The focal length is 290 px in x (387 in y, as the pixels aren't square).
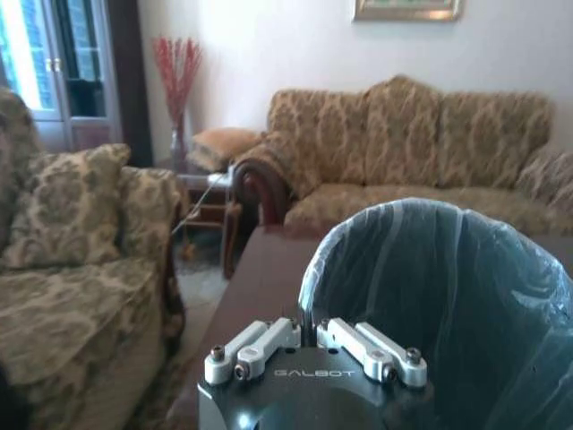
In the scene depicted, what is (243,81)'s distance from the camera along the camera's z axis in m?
2.523

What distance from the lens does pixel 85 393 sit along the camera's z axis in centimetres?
82.3

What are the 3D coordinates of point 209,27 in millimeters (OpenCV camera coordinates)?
(-680, -1201, 2465)

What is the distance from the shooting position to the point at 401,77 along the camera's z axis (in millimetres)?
2333

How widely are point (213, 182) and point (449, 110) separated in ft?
5.723

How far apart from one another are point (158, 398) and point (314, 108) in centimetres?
172.0

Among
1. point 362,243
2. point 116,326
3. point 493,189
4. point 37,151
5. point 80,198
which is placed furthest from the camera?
point 493,189

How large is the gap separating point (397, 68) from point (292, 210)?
4.541 feet

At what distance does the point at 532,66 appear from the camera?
2.271 m

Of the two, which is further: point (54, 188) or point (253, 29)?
point (253, 29)

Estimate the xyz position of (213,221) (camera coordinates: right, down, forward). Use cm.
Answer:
(-50.9, 2.7, 193.7)

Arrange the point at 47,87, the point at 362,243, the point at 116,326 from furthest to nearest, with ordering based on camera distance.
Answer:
the point at 47,87 → the point at 116,326 → the point at 362,243

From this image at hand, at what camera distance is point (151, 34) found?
2525mm

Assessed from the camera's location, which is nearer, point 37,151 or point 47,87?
point 37,151

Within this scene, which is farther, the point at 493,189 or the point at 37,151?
the point at 493,189

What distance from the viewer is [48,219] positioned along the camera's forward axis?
1130 mm

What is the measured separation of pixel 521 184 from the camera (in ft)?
6.677

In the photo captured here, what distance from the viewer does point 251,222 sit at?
1854mm

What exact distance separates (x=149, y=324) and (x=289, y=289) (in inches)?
25.02

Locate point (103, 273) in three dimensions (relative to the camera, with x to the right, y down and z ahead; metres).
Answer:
(-0.675, 0.156, 1.046)

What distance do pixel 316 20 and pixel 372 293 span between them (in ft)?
7.993

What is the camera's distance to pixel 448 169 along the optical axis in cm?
213.6

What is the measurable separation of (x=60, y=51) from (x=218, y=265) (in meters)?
1.727
